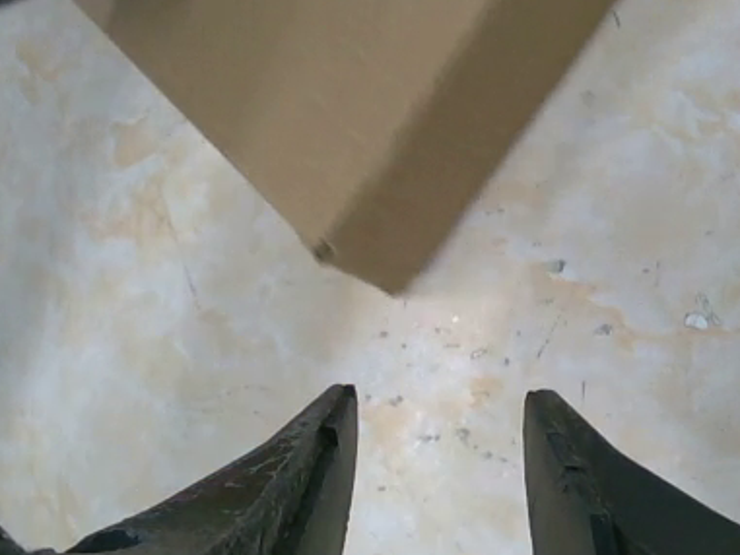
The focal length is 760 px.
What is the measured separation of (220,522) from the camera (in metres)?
0.083

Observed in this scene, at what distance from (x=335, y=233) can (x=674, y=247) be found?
0.395ft

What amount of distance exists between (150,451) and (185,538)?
345 millimetres

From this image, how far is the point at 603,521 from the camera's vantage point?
0.082 metres

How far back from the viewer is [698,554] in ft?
0.227

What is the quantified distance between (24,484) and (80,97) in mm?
232

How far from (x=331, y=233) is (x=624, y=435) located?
0.127 meters

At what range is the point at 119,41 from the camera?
0.363 m

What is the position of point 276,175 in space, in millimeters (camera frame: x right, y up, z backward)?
(-34, 38, -291)

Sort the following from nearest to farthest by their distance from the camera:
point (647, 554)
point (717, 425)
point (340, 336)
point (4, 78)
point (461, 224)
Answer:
point (647, 554)
point (717, 425)
point (461, 224)
point (340, 336)
point (4, 78)

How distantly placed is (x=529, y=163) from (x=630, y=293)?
67 millimetres

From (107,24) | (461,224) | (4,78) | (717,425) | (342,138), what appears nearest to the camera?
(717,425)

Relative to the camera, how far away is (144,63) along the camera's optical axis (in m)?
0.350

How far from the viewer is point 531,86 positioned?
284 mm

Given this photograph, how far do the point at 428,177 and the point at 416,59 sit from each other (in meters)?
0.044

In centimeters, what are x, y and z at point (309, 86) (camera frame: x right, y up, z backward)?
(-2.1, 7.0, -28.5)

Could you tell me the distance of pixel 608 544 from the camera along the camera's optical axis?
76 mm

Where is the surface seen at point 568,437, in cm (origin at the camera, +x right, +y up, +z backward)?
(3.0, -2.4, -11.3)

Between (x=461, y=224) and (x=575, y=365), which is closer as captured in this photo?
(x=575, y=365)

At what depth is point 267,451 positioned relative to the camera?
11.0cm

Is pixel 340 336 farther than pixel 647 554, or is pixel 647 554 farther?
pixel 340 336

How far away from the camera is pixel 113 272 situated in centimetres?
43.9

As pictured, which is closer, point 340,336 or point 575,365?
point 575,365
